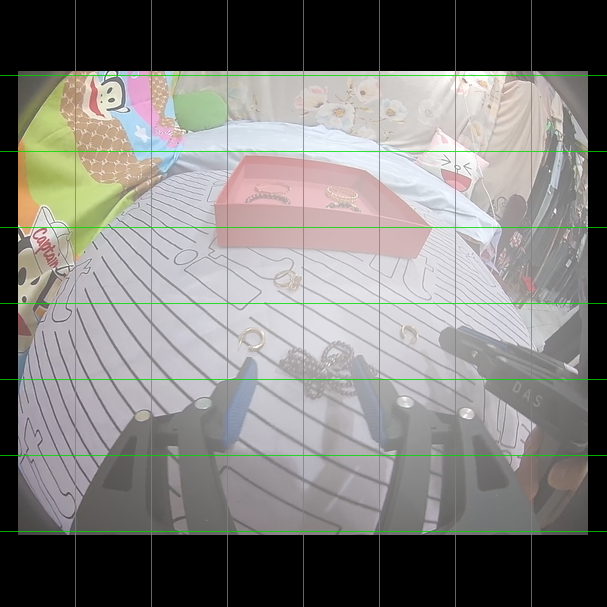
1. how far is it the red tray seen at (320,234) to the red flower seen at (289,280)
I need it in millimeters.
About 60 mm.
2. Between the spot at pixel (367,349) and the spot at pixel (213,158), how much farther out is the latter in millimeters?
Around 268 mm deeper.
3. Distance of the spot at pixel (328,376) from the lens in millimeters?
Looks like 137 mm.
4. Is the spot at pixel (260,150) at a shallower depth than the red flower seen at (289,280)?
nope
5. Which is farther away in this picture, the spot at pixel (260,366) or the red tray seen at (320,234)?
The red tray seen at (320,234) is the more distant one.
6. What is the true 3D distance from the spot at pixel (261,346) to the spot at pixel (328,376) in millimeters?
Roughly 50 mm.
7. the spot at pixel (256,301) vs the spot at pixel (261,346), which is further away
the spot at pixel (256,301)
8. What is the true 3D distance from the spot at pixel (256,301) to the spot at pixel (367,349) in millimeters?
~96 mm
